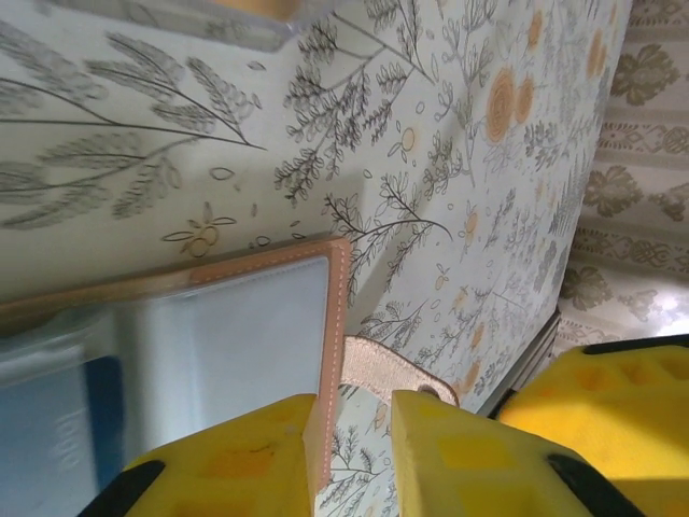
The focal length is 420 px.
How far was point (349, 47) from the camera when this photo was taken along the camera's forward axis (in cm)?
12.5

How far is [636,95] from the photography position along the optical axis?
0.50m

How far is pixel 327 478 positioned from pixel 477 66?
0.20 meters

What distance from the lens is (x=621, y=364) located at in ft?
0.39

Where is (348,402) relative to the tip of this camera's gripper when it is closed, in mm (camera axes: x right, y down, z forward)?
(-2, 28, 89)

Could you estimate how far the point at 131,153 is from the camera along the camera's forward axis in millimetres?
84

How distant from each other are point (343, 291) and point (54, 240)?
0.291 feet

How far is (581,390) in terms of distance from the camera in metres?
0.11

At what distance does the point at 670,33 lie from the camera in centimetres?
47.2

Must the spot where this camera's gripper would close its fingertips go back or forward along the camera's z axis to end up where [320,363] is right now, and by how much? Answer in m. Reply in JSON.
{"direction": "forward", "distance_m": 0.052}

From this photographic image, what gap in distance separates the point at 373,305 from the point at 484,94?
0.12 meters

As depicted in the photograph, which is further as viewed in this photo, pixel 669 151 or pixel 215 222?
pixel 669 151

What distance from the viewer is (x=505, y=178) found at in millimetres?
268

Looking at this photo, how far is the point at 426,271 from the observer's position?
0.21m

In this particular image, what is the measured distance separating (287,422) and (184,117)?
67 mm

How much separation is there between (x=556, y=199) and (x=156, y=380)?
40.2cm

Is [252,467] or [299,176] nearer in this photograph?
[252,467]

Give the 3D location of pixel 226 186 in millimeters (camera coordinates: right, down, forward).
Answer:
(-30, -18, 104)

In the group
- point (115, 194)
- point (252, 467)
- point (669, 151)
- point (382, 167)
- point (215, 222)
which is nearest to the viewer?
point (252, 467)

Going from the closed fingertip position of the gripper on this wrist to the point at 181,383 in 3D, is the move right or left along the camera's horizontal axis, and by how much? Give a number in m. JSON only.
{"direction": "left", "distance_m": 0.041}

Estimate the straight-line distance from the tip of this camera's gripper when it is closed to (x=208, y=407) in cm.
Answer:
4.0

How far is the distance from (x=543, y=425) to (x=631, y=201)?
53.9cm

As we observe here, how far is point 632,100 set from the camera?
1.664 feet

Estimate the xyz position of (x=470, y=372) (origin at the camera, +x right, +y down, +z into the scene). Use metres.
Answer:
(0.096, 0.088, 0.326)

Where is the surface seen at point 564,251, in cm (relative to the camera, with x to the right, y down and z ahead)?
(26.6, -1.0, 51.3)

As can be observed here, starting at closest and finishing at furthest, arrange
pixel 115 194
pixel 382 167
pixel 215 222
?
1. pixel 115 194
2. pixel 215 222
3. pixel 382 167
